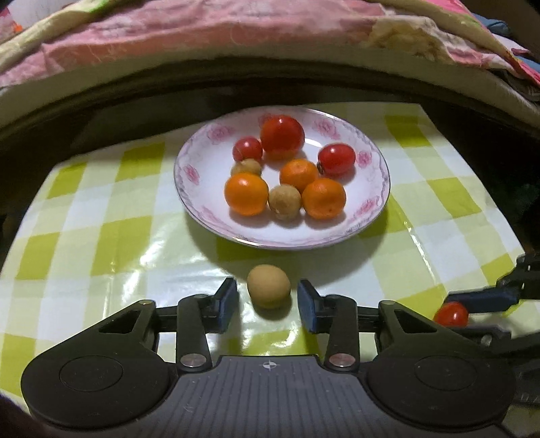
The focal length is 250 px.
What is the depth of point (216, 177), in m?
0.221
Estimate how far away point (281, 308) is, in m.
0.161
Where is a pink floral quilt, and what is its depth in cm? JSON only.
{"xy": [202, 30], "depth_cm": 18.1}
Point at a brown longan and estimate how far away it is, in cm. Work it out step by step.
Location: (269, 286)
Opposite edges: (268, 264), (268, 309)
Size in pixels = 309 − 264 = 45 px
Physical size ≈ 2.8 cm
Distance from the camera = focal length × physical size ÷ size in pixels = 250 × 2.8 ÷ 45 = 15.6 cm
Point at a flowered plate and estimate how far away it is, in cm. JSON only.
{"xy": [202, 199], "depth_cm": 19.5}
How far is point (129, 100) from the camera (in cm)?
24.1
